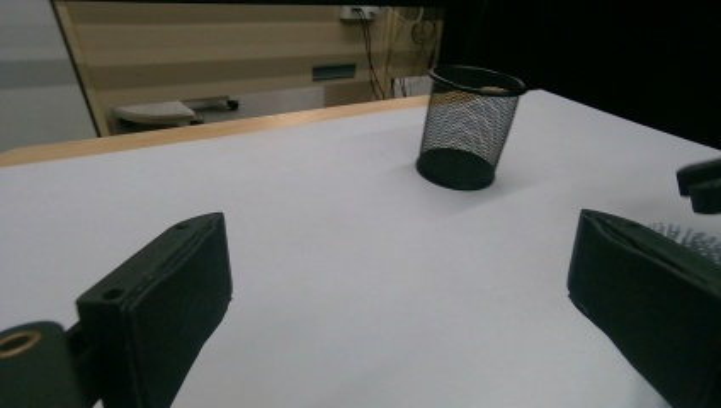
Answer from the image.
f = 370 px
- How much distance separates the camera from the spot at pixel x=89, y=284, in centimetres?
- Approx. 22.6cm.
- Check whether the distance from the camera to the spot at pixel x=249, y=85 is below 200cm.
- Yes.
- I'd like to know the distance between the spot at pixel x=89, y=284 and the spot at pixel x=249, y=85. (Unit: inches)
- Approx. 53.4in.
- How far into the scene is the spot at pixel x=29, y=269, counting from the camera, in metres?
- Approx. 0.233m.
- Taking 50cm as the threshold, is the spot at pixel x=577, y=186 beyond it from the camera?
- No.
